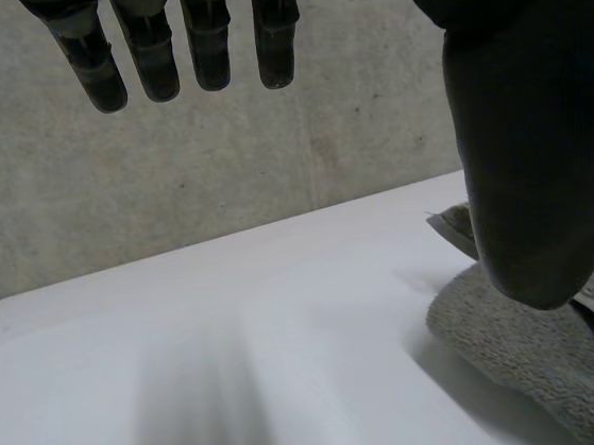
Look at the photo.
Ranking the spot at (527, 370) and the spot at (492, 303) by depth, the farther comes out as the spot at (492, 303).
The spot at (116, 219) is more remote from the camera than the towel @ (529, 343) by 385 mm.
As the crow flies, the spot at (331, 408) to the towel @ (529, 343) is 145 mm.
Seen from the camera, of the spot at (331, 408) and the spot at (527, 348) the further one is the spot at (331, 408).
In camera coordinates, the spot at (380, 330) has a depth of 389 mm.
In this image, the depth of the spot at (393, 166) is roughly 751 mm.
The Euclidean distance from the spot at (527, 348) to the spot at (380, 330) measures 151 mm.
